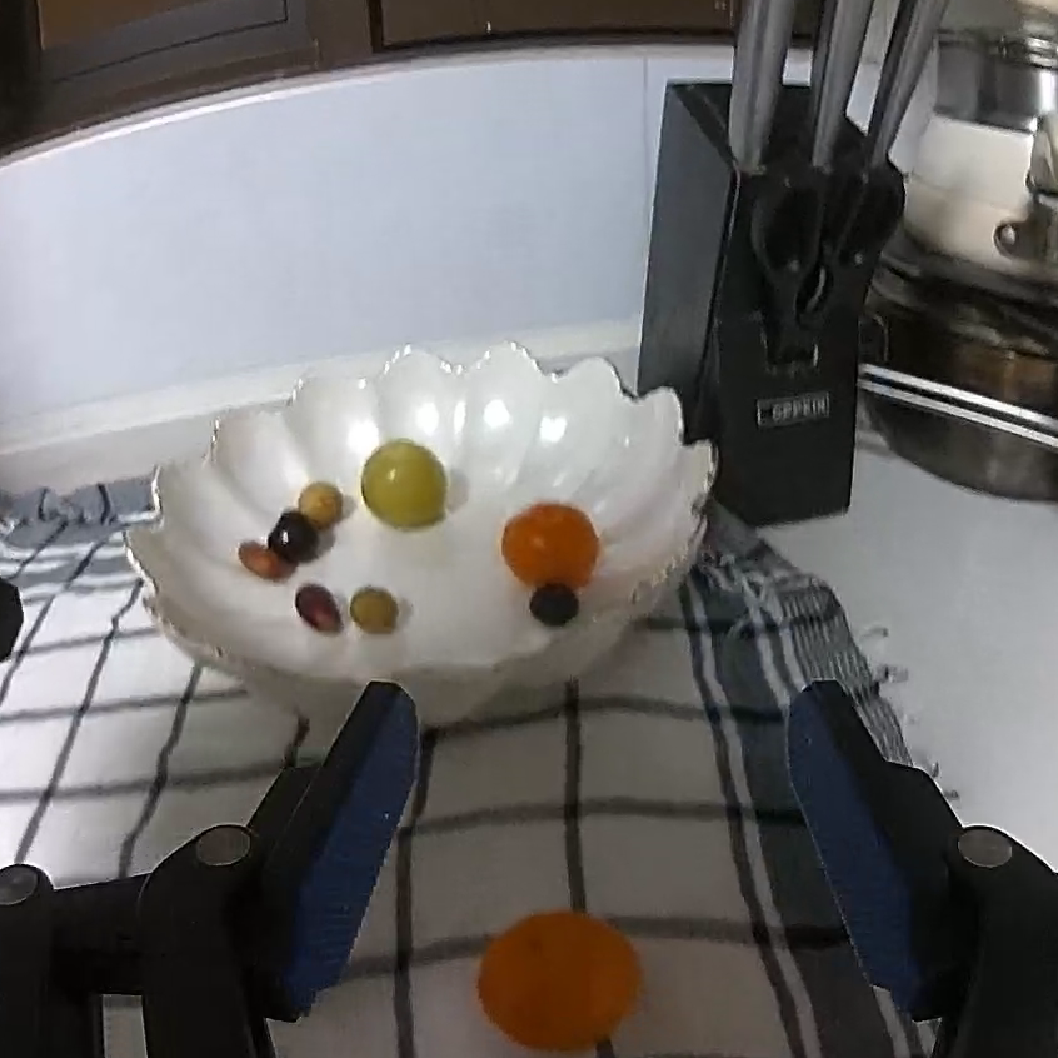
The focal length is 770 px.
**If you packed items into a bag while scanning the picture left to right, would the round orange fruit near (x=558, y=984) go in after the black knife block near (x=749, y=328)?**
No.

**In which direction, rightward or leftward from the camera, would a sideways sweep of the black knife block near (x=749, y=328) bring it into contact with the green round fruit near (x=405, y=484)?**
Leftward.

**A list sorted from nearest to farthest from the camera puts the round orange fruit near (x=558, y=984) before the green round fruit near (x=405, y=484). Is that order correct or wrong?**
Correct.

**Treated as a south-up map, would the round orange fruit near (x=558, y=984) lie to the south of the green round fruit near (x=405, y=484)?**
No.

